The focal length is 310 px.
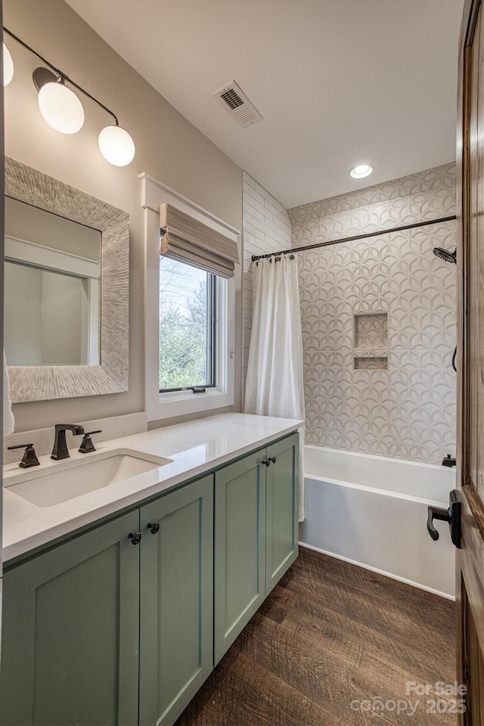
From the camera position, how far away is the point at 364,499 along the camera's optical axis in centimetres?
196

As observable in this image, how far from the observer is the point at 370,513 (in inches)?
76.4

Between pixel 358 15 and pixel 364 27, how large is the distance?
0.06 meters

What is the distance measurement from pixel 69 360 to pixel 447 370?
243cm

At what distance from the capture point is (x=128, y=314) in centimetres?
148

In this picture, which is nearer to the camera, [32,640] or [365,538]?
[32,640]

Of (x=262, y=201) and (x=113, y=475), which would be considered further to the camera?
(x=262, y=201)

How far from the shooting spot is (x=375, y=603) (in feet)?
5.52

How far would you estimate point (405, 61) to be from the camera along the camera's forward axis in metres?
1.49

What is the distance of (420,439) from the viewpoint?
237 cm

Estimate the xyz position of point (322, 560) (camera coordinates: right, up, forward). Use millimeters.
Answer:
(530, -1297, 2049)

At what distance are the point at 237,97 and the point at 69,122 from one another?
0.98 metres

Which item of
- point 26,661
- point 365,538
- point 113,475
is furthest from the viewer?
point 365,538

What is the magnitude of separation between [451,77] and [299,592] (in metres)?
2.83

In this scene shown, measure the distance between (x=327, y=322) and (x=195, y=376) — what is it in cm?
137

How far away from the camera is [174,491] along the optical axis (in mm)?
1013

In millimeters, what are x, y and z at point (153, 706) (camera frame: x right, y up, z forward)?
(-267, -1043, 945)

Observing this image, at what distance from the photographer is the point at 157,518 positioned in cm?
95

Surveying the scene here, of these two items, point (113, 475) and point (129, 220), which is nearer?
point (113, 475)

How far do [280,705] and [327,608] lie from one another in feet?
1.81

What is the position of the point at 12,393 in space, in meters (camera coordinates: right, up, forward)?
(-0.79, -0.10, 1.07)

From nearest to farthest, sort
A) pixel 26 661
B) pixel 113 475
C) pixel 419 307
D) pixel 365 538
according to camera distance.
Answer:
pixel 26 661
pixel 113 475
pixel 365 538
pixel 419 307

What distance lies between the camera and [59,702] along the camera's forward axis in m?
0.72
